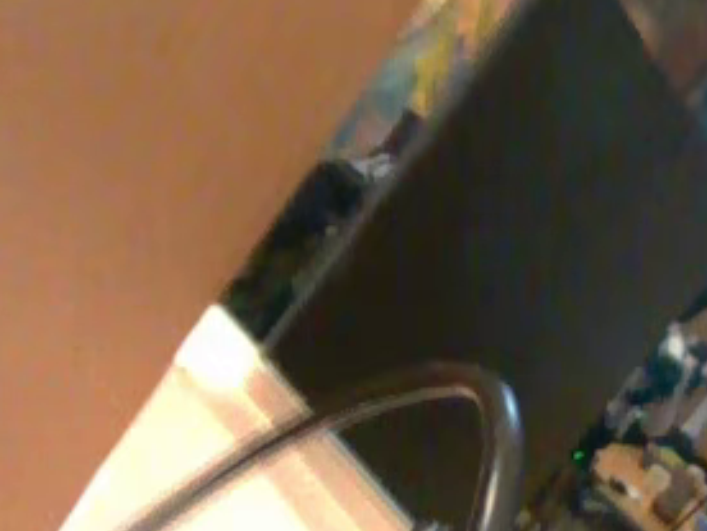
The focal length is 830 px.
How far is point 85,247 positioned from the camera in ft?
1.591

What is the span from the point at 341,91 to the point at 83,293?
0.652 ft

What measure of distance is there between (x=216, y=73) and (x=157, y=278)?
0.447ft

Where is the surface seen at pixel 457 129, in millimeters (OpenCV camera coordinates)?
(84, -107, 657)

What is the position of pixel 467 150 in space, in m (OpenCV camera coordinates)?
(0.094, -0.093, 0.672)

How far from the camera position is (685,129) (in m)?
0.829

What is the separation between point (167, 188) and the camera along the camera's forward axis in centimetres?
49.9

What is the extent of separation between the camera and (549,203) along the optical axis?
0.754 metres

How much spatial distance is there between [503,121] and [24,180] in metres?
0.383

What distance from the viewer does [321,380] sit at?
0.686 m

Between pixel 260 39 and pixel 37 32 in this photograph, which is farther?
pixel 260 39

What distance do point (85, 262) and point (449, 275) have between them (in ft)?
1.065

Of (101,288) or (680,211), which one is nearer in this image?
(101,288)

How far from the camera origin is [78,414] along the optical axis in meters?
0.558

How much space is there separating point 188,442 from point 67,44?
28.0 centimetres

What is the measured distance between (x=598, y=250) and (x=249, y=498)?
453 mm

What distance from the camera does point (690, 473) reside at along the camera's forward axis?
73.07 inches

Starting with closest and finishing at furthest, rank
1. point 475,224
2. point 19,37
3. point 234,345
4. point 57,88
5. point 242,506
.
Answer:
point 19,37 → point 57,88 → point 242,506 → point 234,345 → point 475,224

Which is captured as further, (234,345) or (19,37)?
(234,345)

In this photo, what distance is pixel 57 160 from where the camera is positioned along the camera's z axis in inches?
17.34

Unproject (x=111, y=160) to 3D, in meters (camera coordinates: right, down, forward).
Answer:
(-0.125, -0.055, 0.462)

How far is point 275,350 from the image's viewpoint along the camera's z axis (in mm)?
649

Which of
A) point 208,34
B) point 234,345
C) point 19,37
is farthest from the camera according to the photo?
point 234,345
